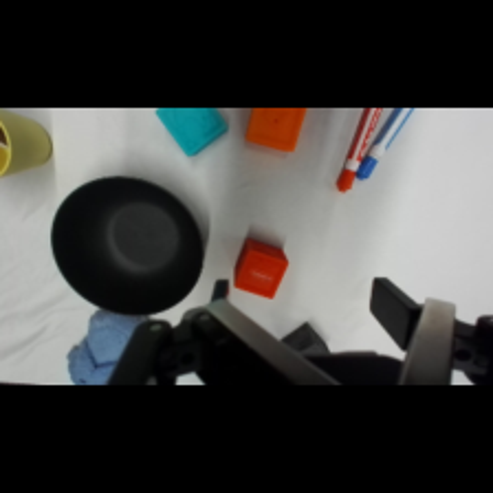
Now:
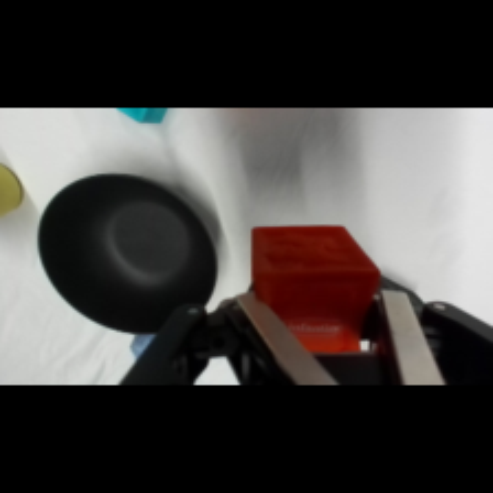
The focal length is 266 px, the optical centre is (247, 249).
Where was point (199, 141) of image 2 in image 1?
[217, 181]
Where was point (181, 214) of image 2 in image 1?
[181, 227]
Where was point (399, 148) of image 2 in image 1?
[347, 241]
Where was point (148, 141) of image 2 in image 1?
[179, 165]
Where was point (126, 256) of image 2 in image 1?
[117, 241]
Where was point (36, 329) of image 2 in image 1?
out of view
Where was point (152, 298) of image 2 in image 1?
[127, 284]
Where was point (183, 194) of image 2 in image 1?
[188, 213]
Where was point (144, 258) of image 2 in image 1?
[132, 248]
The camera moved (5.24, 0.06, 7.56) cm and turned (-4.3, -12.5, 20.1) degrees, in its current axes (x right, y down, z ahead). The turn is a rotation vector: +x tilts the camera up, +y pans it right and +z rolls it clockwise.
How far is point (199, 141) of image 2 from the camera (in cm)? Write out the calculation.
Same point in image 1: (217, 181)
Lens distortion: small
With the camera's turn undone = (217, 181) rotated by (4.3, 12.5, -20.1) degrees = (249, 165)
Parallax in x = 249 - 199 = 50 px
Pixels from centre = 249 - 247 = 2 px
Depth = (focal length * move right - pixels from centre * move ahead) / parallax = (266 * 5.24 - 2 * 7.56) / 50 = (1393.84 - 15.12) / 50 = 1378.72 / 50 = 27.6 cm
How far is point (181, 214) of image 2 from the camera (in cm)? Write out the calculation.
Same point in image 1: (181, 227)
Lens distortion: small
With the camera's turn undone = (181, 227) rotated by (4.3, 12.5, -20.1) degrees = (232, 222)
Parallax in x = 232 - 181 = 51 px
Pixels from centre = 232 - 247 = -15 px
Depth = (focal length * move right - pixels from centre * move ahead) / parallax = (266 * 5.24 - (-15) * 7.56) / 51 = (1393.84 - (-113.4)) / 51 = 1507.24 / 51 = 29.6 cm
